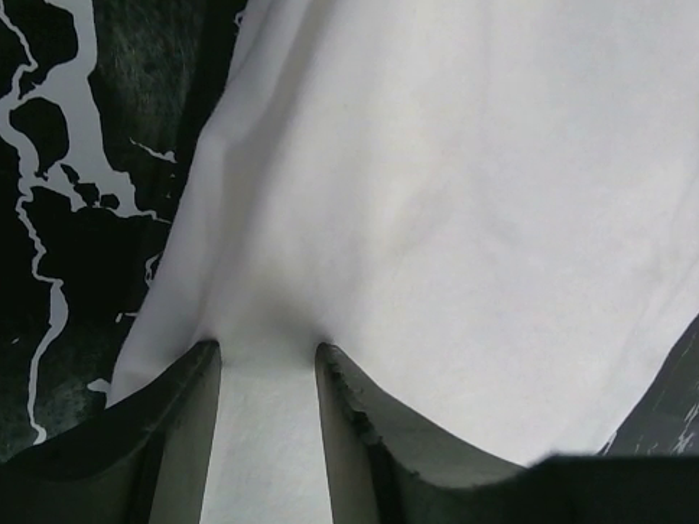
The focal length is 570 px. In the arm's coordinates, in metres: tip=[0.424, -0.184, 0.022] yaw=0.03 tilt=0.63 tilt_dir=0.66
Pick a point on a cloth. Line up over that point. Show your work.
Cloth: pixel (461, 172)
Spot straight below the gripper: (262, 355)
Offset right in the picture ≈ 0.055 m
Offset up in the picture ≈ 0.043 m
Picture right, in the arm's axes = (cos(yaw), sin(yaw)) = (cos(0.03), sin(0.03)) = (1.000, 0.030)
Picture up, in the arm's axes = (-sin(yaw), cos(yaw)) = (-0.030, 1.000)
Move = offset right · picture right + offset up · picture up = 0.055 · (1.000, 0.030) + 0.043 · (-0.030, 1.000) = (0.054, 0.045) m
Goal = tip + move = (0.424, -0.184) + (0.054, 0.045) = (0.478, -0.139) m
Distance to move = √(0.054² + 0.045²) = 0.070 m
Lined up before moving (within 0.02 m)? 0.070 ≥ 0.02, so no
